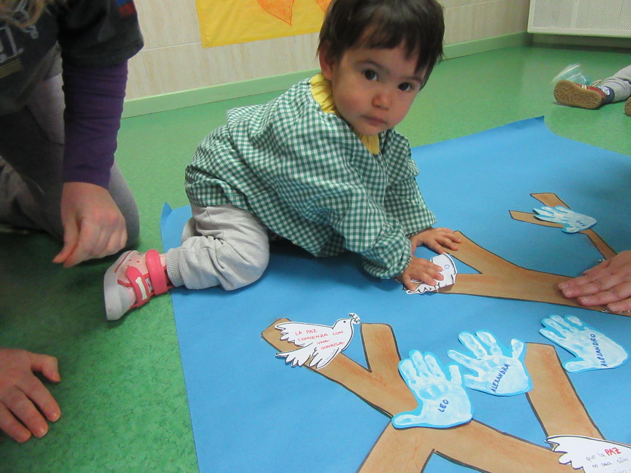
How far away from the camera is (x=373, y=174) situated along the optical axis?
2.31 ft

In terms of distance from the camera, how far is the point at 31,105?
2.46 feet

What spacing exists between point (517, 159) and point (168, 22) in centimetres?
153

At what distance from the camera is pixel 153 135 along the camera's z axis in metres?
1.64

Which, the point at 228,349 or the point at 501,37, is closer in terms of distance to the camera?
the point at 228,349

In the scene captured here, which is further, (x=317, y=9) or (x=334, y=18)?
(x=317, y=9)

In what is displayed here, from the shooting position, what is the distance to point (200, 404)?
1.78 feet

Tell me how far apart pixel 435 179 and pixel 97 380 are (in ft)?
2.54

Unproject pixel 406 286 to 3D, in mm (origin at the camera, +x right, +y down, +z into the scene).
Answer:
(142, 77, 700)

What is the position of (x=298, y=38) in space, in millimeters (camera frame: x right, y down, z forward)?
(-83, -941, 2133)

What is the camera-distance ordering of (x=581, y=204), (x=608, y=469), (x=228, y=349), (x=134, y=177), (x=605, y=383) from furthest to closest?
(x=134, y=177)
(x=581, y=204)
(x=228, y=349)
(x=605, y=383)
(x=608, y=469)

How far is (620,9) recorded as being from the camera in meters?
2.15

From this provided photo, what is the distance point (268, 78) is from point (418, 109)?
0.82 metres

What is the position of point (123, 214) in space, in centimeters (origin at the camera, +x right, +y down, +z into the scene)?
(-36, -4, 84)

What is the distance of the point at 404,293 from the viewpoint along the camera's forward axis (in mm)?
692

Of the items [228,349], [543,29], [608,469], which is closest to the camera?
[608,469]

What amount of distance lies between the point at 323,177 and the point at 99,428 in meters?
0.43

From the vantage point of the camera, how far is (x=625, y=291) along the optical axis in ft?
2.02

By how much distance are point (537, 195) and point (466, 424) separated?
59cm

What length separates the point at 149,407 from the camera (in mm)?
554

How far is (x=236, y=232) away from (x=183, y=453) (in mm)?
344

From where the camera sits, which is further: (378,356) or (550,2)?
(550,2)

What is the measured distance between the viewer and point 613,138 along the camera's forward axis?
3.91 ft
